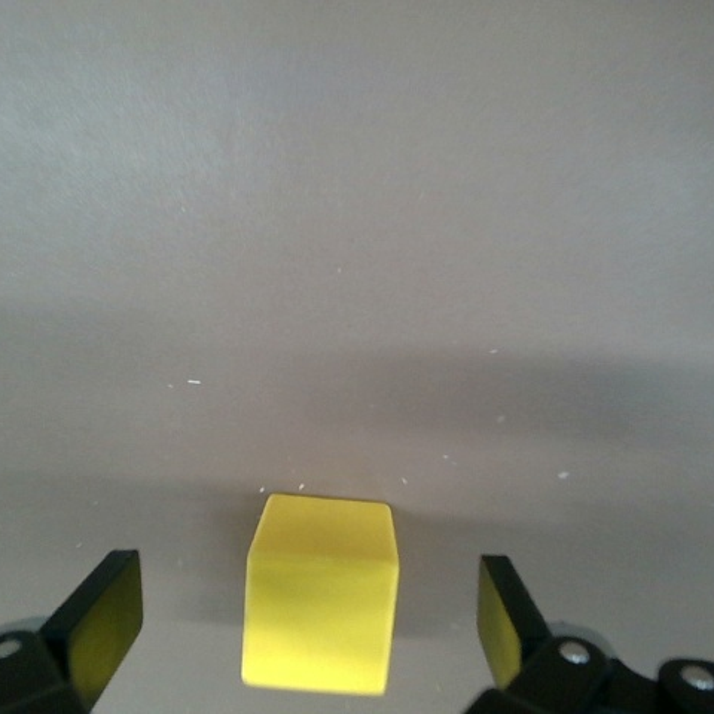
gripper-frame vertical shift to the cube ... Down by 2.6 centimetres
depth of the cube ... 18.7 centimetres
